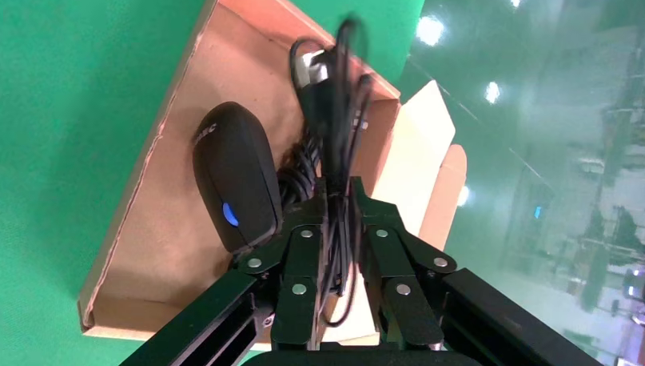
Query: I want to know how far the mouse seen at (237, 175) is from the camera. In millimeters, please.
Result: approx. 248 millimeters
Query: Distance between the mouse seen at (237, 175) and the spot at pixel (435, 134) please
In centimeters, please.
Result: approx. 28.2 centimeters
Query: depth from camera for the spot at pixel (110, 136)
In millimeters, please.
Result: approx. 237 millimeters
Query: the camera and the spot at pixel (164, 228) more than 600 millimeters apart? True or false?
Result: false
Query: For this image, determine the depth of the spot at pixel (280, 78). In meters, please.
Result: approx. 0.306 meters
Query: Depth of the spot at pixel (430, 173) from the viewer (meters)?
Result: approx. 0.448 meters
